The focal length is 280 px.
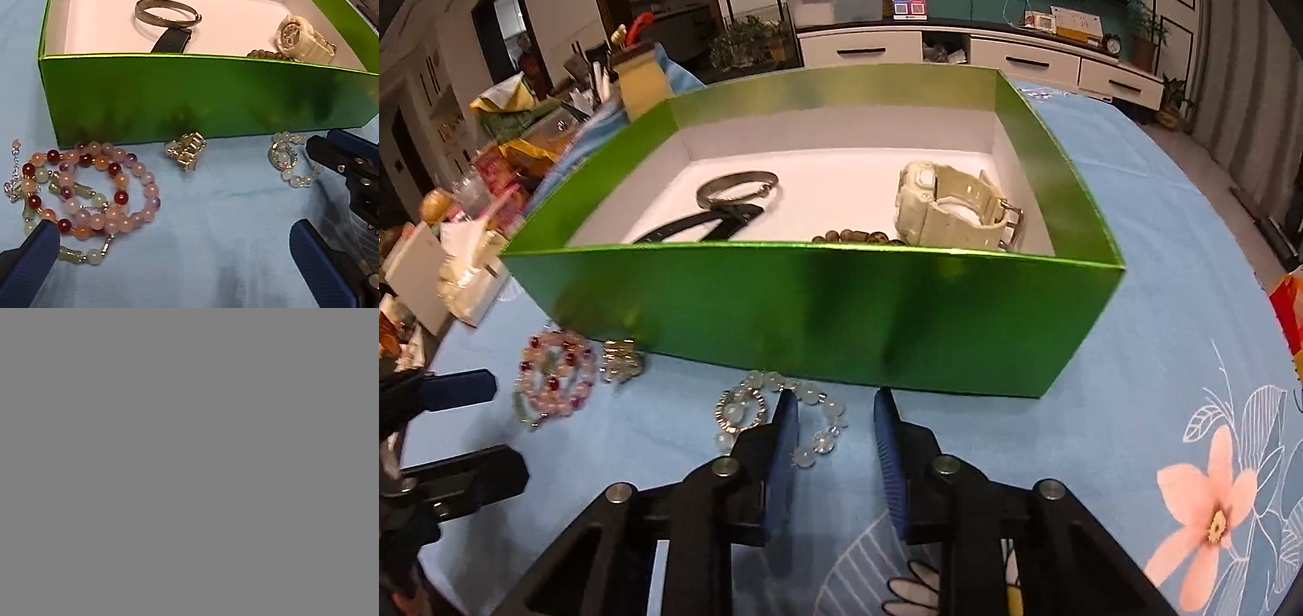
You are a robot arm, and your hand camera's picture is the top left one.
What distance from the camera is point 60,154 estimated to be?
0.492ft

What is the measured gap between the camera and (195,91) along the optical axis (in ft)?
0.463

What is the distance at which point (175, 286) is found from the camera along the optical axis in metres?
0.139

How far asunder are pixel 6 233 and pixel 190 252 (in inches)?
4.03

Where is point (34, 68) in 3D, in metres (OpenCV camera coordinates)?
(-0.114, -0.062, 0.180)

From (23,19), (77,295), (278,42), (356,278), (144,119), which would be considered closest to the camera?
(356,278)

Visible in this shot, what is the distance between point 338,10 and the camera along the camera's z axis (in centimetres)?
24.8

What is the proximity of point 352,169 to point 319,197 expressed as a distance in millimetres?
48

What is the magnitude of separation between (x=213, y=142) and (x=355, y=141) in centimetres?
10.8

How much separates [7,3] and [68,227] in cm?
23.2

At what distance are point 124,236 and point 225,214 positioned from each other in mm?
61

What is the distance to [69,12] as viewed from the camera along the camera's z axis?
216 millimetres

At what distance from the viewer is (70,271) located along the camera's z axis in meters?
0.128

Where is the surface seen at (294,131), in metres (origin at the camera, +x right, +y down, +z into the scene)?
(0.084, -0.017, 0.216)

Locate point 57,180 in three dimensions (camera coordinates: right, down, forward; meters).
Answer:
(-0.072, 0.015, 0.143)

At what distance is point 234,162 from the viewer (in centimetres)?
18.7

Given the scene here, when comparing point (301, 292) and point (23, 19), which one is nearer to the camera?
point (301, 292)

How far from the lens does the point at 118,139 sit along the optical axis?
0.538ft

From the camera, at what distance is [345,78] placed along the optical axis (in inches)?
6.33

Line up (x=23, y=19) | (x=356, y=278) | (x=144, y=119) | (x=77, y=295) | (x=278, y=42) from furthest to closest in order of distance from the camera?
(x=278, y=42) → (x=23, y=19) → (x=144, y=119) → (x=77, y=295) → (x=356, y=278)

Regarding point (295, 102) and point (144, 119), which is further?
point (295, 102)

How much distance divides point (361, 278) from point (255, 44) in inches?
9.49

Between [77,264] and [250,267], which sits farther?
[250,267]
